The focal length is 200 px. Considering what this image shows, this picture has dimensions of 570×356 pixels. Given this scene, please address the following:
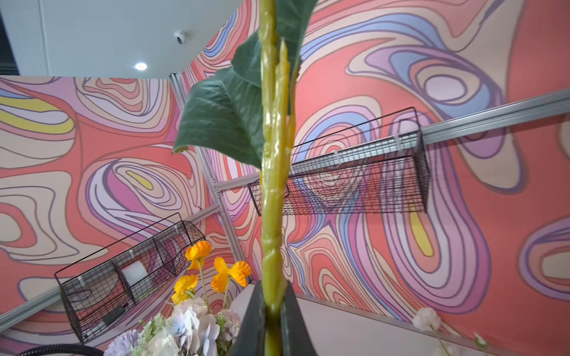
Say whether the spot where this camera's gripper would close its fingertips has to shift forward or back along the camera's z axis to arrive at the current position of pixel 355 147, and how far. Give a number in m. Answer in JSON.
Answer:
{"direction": "forward", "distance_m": 0.375}

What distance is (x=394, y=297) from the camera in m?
0.554

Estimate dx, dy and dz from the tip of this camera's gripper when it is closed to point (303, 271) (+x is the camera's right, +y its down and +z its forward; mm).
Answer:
(116, 283, 659)

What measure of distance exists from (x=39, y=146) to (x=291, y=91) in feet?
2.756

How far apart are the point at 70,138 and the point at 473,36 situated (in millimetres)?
1018

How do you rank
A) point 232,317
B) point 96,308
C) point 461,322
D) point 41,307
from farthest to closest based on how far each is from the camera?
point 96,308, point 41,307, point 461,322, point 232,317

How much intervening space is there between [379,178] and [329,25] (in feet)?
1.225

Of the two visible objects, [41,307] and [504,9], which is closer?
[504,9]

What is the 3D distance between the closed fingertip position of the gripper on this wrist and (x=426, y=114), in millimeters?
476

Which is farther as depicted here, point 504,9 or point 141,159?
point 141,159

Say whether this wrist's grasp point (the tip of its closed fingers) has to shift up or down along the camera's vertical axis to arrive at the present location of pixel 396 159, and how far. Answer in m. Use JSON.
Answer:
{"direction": "up", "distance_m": 0.089}

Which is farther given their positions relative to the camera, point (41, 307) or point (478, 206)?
point (41, 307)

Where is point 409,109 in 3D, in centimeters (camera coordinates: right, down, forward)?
(29.0, -13.6, 42.2)

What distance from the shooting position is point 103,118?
685 mm

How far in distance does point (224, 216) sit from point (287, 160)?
0.923 m

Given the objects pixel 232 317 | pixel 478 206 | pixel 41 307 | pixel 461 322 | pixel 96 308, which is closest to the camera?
pixel 232 317

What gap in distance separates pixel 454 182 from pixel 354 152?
7.99 inches

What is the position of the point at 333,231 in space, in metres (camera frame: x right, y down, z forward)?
(0.190, 0.161, 0.630)

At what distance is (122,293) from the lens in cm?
60.8

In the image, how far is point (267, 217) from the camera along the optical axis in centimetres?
7.5

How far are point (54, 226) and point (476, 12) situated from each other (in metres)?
1.066

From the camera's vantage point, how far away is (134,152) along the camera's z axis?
73.9 centimetres

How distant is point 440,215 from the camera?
441 millimetres

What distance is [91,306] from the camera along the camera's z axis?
23.13 inches

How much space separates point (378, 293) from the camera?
0.584 metres

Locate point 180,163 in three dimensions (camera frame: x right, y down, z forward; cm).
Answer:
(-39.8, -5.7, 85.4)

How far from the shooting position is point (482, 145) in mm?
369
